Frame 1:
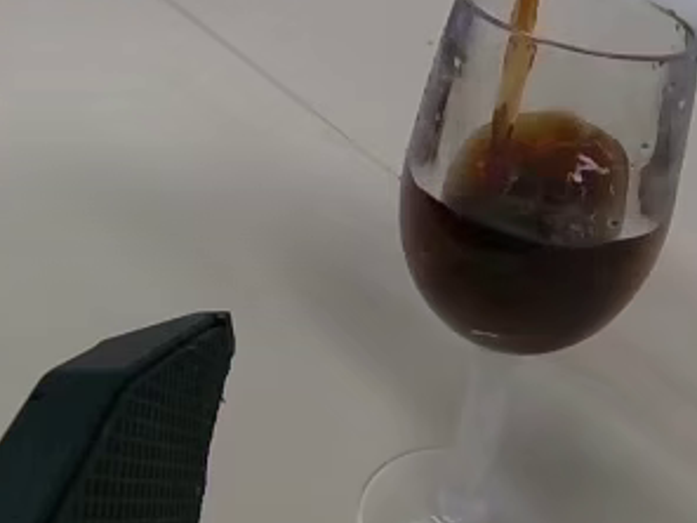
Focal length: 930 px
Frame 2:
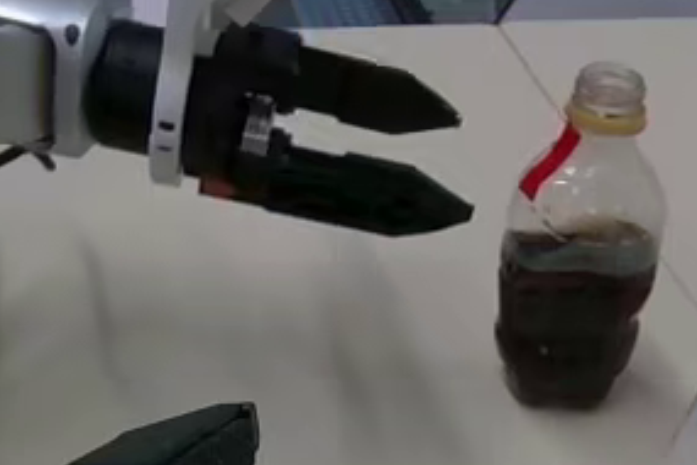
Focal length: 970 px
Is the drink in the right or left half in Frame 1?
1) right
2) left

1

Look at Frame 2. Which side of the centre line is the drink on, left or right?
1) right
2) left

1

